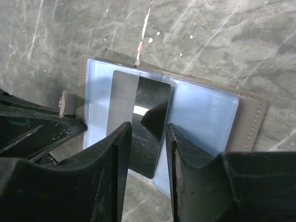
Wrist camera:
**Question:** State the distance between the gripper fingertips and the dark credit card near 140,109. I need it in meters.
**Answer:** 0.018 m.

